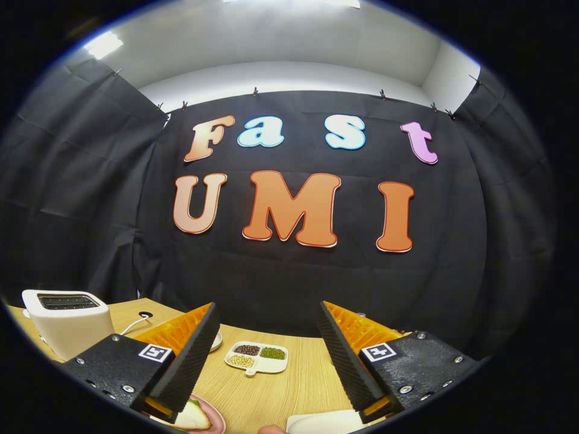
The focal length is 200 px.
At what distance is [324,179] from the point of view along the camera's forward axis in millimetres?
757

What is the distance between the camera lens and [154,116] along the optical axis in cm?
93.7

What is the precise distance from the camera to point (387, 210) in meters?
0.690

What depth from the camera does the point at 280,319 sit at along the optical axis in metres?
0.682

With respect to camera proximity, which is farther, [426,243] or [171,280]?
[171,280]

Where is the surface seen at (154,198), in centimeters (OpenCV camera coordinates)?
(-74.7, -12.8, 91.1)

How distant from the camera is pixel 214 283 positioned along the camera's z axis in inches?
30.25

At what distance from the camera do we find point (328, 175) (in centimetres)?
75.8

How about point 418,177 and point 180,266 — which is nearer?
point 418,177

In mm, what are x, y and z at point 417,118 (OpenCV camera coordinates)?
(681, -593, 739)

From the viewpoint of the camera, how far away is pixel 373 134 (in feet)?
2.513

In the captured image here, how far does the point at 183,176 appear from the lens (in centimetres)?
90.9

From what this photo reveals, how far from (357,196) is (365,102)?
0.624 metres

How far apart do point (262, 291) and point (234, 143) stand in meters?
0.793

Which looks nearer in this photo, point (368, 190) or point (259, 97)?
point (368, 190)

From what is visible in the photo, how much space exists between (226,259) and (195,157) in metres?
0.633

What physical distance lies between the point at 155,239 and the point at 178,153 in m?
0.581

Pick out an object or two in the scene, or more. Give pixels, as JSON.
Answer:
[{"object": "white tray", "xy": [322, 423]}, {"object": "table", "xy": [271, 398]}, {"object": "pink plate", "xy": [217, 420]}]
